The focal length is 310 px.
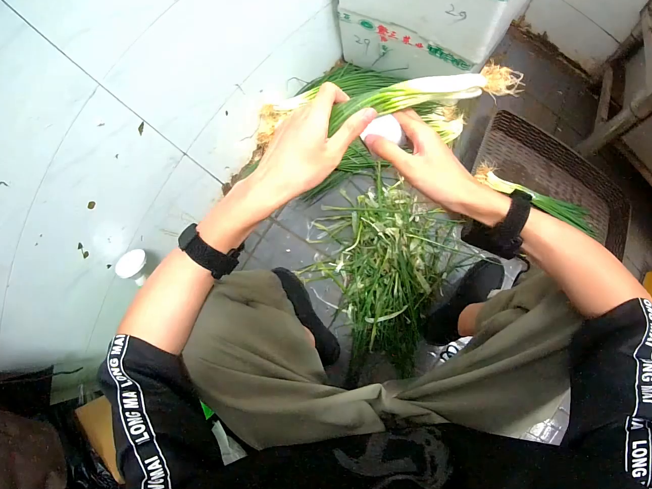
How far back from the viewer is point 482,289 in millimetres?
778

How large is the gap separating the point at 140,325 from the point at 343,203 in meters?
0.667

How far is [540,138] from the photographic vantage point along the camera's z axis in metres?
0.753

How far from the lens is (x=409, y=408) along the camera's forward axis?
39.6cm

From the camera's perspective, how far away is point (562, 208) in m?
0.757

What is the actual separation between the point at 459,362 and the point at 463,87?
1.193ft

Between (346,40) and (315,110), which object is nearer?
(315,110)

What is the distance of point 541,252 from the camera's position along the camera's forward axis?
25.1 cm

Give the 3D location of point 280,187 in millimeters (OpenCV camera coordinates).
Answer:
(-42, -53, 279)

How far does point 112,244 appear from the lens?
1.829ft

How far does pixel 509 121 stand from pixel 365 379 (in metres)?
0.860

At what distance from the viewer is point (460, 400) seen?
364 mm

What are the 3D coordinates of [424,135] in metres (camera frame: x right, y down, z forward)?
(0.098, -0.112, 0.290)

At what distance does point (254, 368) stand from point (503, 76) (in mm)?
448

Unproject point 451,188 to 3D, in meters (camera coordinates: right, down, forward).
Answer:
(0.121, -0.056, 0.281)

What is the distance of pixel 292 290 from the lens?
2.753ft

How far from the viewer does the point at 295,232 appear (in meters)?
0.861

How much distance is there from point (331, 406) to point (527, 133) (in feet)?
3.009

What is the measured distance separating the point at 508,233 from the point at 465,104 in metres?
0.782

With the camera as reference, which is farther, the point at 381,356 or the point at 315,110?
the point at 381,356
